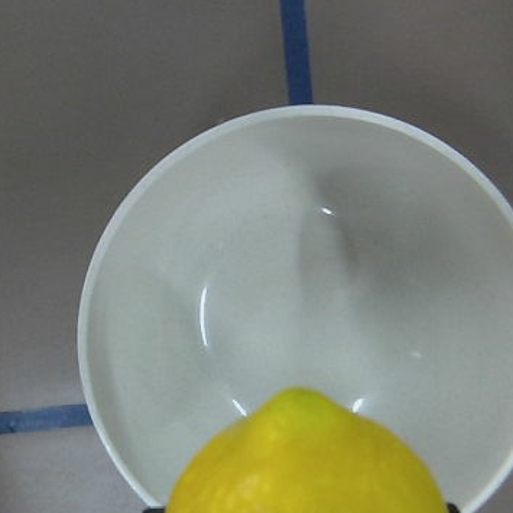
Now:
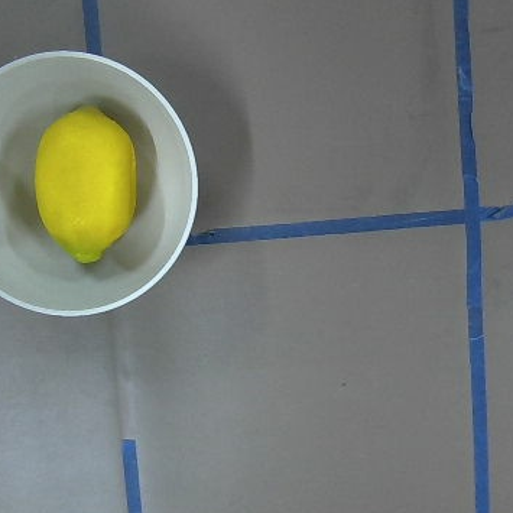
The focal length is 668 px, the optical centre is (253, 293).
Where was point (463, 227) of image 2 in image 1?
out of view
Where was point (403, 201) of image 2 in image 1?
out of view
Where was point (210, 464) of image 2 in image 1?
out of view
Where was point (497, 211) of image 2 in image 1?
out of view
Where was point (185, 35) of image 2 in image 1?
[454, 53]
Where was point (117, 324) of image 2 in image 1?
hidden
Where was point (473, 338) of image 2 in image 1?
out of view
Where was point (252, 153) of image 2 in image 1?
out of view
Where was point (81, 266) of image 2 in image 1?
hidden
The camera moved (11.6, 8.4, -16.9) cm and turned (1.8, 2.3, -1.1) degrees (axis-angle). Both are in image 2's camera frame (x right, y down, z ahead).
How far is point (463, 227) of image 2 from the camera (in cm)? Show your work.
In image 1: out of view, so can't triangulate
Depth by eye ≈ 45.4 cm
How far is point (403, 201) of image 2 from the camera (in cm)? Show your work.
In image 1: out of view, so can't triangulate
Depth by eye ≈ 45.2 cm
